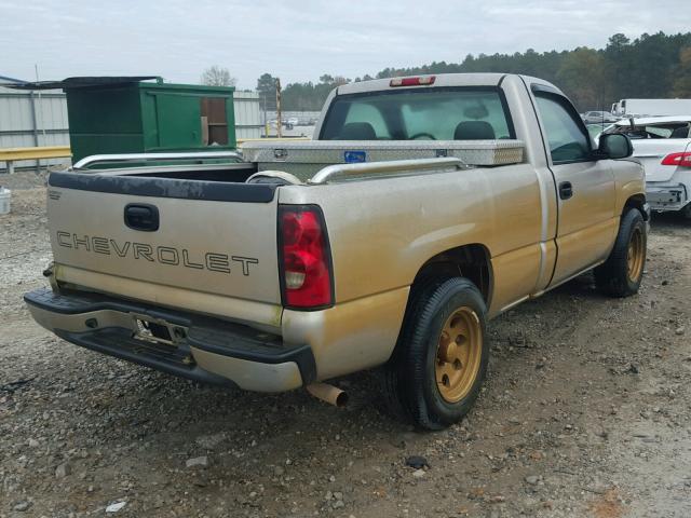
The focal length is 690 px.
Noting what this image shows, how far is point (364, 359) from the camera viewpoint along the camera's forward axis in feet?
10.2

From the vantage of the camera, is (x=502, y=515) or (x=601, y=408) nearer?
(x=502, y=515)

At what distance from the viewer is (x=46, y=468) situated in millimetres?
3330

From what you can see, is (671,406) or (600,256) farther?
(600,256)

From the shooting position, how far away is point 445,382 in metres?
3.77

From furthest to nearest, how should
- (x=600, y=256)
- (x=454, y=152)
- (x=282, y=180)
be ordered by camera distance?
(x=600, y=256) > (x=454, y=152) > (x=282, y=180)

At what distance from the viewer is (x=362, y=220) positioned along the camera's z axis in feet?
9.75

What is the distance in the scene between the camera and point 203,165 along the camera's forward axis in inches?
181

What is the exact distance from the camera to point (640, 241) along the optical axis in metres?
6.35

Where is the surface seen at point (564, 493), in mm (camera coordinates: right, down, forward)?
(982, 1054, 3109)

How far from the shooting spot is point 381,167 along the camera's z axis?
125 inches

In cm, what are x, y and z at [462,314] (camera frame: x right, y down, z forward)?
(63, 30, 374)

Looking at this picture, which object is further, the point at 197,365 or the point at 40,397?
the point at 40,397

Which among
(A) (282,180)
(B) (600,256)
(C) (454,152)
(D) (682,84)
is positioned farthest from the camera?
(D) (682,84)

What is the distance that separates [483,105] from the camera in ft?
15.4

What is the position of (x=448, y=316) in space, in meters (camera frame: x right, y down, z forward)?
(0.52, 0.29, 3.51)

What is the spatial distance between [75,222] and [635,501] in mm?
2965

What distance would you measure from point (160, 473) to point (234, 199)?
1.41 metres

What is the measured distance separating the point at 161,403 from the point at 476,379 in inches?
72.3

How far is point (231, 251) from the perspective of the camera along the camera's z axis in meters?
2.90

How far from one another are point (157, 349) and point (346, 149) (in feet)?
6.59

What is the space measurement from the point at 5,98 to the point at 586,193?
18377 millimetres

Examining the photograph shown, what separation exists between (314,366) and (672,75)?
75843mm
